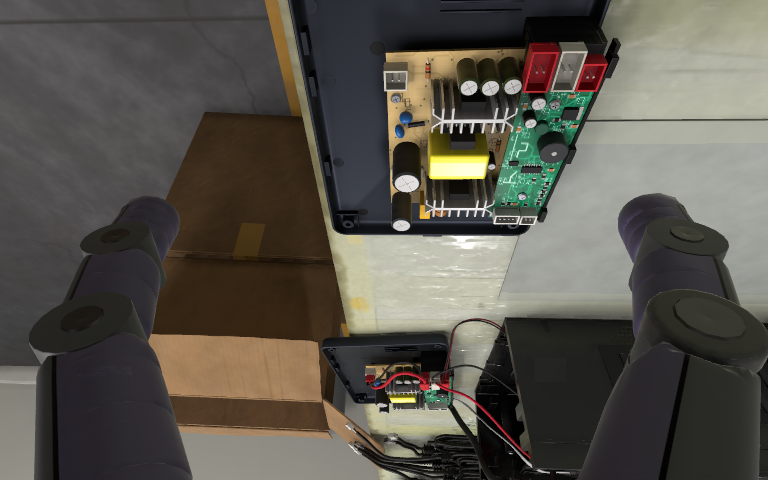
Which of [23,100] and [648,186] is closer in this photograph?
[648,186]

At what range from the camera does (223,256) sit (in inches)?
34.38

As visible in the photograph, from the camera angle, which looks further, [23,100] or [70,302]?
[23,100]

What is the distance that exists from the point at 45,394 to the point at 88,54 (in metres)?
1.220

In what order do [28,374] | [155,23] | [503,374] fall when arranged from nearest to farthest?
1. [503,374]
2. [155,23]
3. [28,374]

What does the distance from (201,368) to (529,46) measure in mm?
671

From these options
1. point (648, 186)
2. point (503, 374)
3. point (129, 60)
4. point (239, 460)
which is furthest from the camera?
point (239, 460)

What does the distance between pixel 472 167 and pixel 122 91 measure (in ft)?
3.845

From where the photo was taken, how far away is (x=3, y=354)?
2471mm

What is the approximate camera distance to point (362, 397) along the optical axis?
1.762ft

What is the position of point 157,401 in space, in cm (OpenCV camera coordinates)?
(-3.8, 2.7, 7.4)

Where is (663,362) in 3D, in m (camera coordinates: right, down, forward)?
(0.046, 0.020, 0.073)

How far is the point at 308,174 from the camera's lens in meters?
1.011

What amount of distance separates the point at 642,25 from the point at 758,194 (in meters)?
0.145

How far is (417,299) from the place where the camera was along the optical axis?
1.203ft

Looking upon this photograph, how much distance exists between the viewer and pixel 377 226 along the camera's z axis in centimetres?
28.2

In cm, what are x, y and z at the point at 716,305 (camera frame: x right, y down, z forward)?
(6.2, 1.2, 8.3)

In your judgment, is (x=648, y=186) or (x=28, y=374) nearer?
(x=648, y=186)

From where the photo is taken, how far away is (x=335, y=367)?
46.2 centimetres

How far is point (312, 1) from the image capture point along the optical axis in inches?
6.94

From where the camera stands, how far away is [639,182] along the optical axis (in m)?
0.252

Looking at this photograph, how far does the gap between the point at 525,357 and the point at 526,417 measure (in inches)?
1.98

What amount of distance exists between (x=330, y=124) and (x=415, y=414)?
49.6cm
